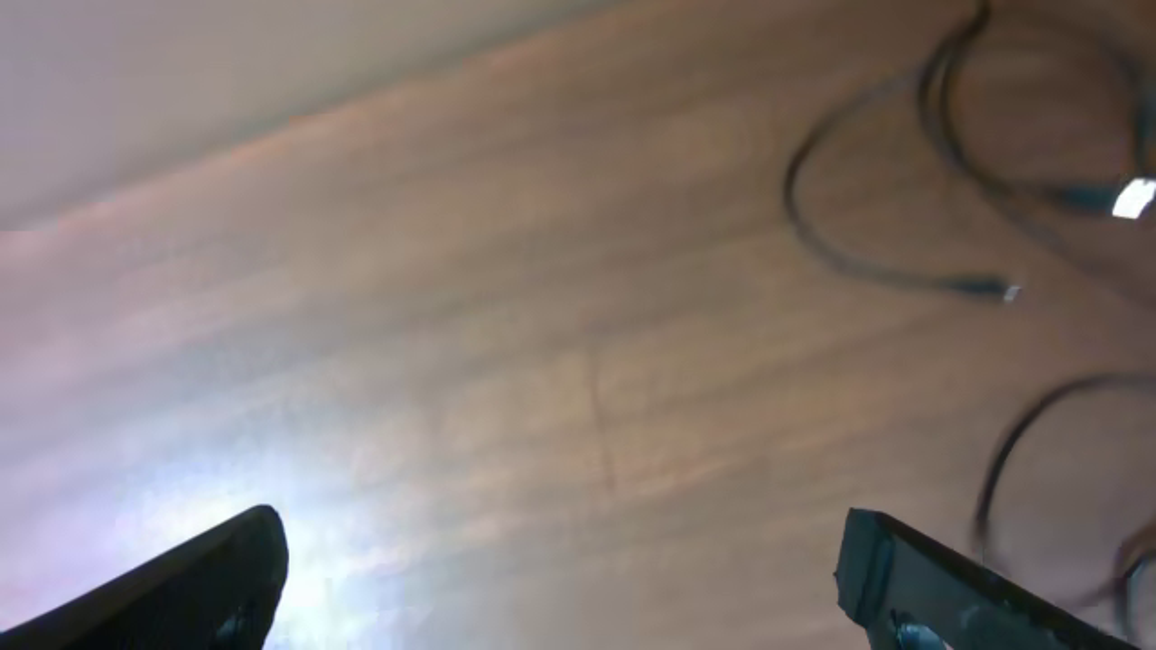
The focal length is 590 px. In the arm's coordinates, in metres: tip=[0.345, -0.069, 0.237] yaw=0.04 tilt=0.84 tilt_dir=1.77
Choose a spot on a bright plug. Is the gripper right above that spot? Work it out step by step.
Bright plug: pixel (1133, 195)
Spot straight below the gripper: (651, 560)
Gap right in the picture ~ 0.296 m
Gap up in the picture ~ 0.201 m
Picture right, in the arm's axes = (cos(yaw), sin(yaw)) = (cos(0.04), sin(0.04)) = (0.999, 0.040)
Picture up, in the arm's axes = (-sin(yaw), cos(yaw)) = (-0.040, 0.999)
Move = gap right * picture right + gap up * picture up = 0.296 * (0.999, 0.040) + 0.201 * (-0.040, 0.999) = (0.288, 0.213) m
Target = tip + move = (0.345, -0.069) + (0.288, 0.213) = (0.633, 0.144) m
Length of the move = sqrt(0.288**2 + 0.213**2) = 0.358 m
Lined up (within 0.02 m)? 0.358 >= 0.02, so no
